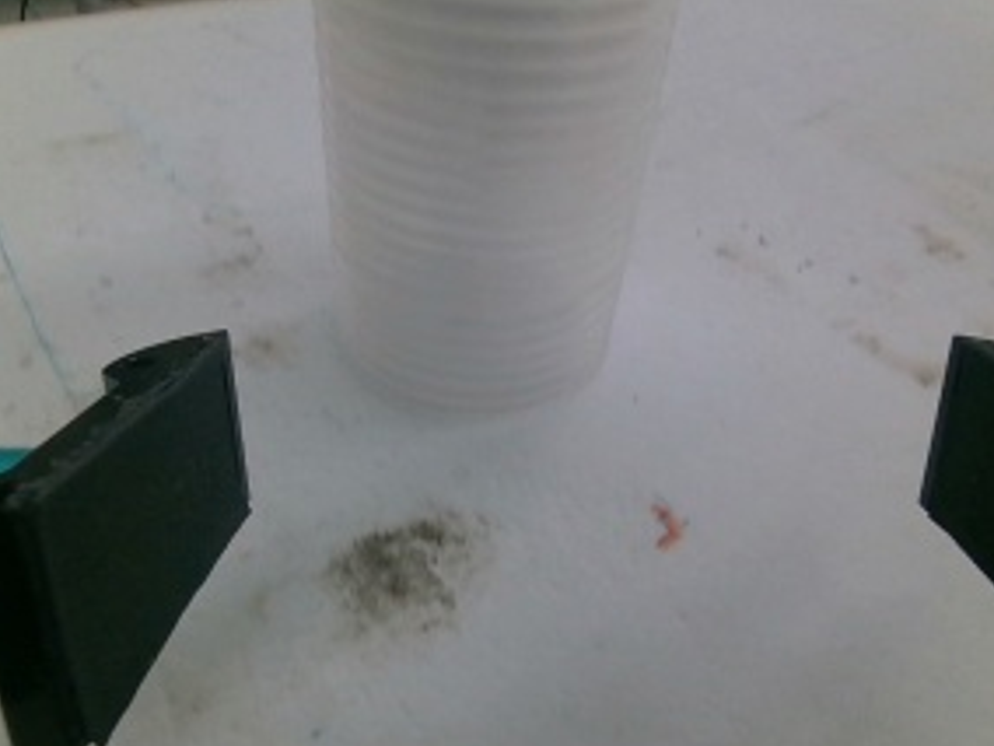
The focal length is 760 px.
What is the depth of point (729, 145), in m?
0.300
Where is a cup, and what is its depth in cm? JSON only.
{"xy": [491, 33], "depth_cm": 12.3}
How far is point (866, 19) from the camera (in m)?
0.450
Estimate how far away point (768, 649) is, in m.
0.137
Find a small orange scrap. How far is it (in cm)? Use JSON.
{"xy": [670, 523], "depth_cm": 15.6}
